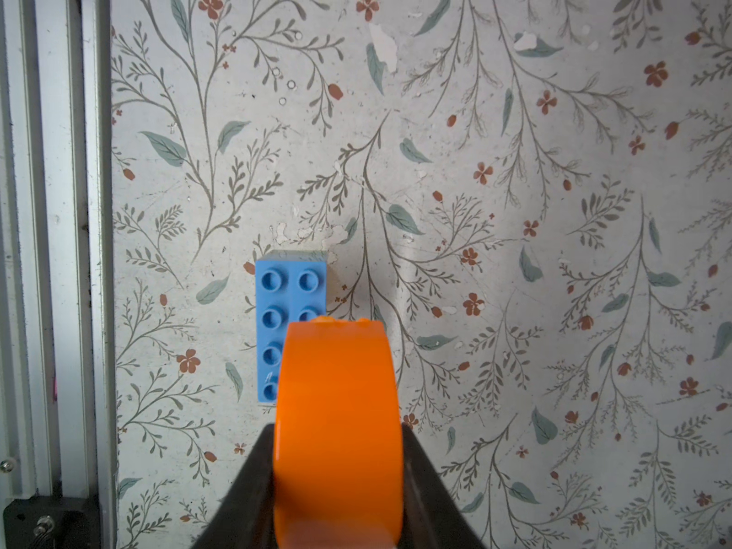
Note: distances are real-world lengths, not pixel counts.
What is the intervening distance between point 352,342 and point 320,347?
0.39 inches

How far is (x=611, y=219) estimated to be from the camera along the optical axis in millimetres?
254

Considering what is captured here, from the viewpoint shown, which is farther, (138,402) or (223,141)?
(138,402)

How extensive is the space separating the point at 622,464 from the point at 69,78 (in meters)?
0.521

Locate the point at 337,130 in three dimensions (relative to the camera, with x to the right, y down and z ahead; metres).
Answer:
(-0.021, -0.096, 0.217)

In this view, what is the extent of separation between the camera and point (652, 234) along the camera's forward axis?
260 millimetres

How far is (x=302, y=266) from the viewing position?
0.134 metres

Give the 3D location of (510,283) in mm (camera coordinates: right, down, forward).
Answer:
(111, 6, 253)

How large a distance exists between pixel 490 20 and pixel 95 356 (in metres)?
0.372

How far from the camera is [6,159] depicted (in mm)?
188

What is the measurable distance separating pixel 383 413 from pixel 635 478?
34.7 centimetres

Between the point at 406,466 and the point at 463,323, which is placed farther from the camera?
the point at 463,323

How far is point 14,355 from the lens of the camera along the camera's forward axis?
0.210m

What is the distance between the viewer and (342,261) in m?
0.234

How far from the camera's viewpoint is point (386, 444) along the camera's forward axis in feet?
0.259

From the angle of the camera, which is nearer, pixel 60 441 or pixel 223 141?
pixel 223 141

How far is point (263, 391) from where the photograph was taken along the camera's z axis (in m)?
0.138

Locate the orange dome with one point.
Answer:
[336,370]
